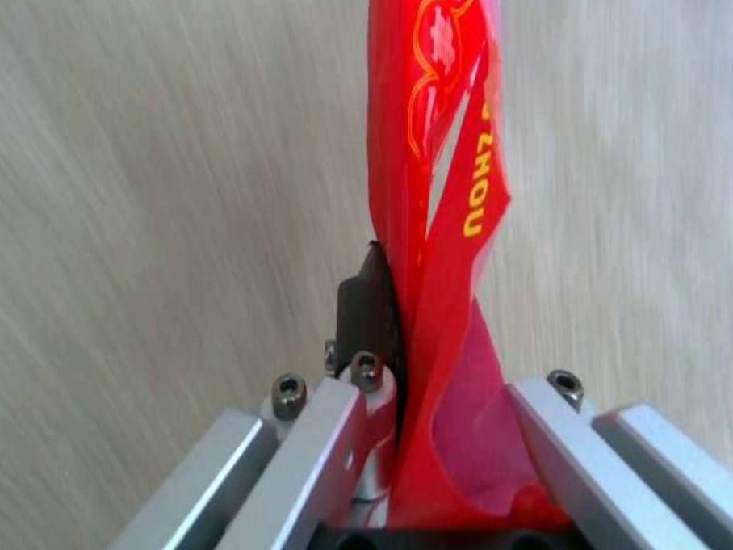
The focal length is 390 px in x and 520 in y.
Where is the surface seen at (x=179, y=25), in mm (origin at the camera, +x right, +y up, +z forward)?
(-111, 111, 227)

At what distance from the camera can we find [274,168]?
0.22 metres

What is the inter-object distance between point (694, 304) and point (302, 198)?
0.33 metres

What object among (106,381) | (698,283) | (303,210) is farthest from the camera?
(698,283)

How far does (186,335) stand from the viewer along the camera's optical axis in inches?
7.20

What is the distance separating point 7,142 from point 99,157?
37mm

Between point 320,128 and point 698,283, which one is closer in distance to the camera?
point 320,128

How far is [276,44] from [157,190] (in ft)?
0.35

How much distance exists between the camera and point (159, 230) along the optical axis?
192mm

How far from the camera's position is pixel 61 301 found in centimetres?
16.9

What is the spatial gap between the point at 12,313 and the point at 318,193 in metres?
0.15

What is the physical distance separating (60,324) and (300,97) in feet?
0.51

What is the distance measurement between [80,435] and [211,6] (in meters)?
0.19

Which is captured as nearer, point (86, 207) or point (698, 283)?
point (86, 207)

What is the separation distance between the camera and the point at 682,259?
0.34 m

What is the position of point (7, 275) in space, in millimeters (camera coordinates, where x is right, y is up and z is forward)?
(-155, 0, 164)

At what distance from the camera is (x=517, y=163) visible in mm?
295

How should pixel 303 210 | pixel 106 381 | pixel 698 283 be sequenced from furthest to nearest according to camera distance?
pixel 698 283
pixel 303 210
pixel 106 381

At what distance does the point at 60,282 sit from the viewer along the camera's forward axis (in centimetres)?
17.0

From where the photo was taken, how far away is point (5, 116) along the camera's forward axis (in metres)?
0.18

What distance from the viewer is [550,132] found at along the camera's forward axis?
0.32 m

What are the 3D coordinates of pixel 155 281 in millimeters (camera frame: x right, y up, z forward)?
(-101, -2, 185)

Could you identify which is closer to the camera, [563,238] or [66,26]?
[66,26]
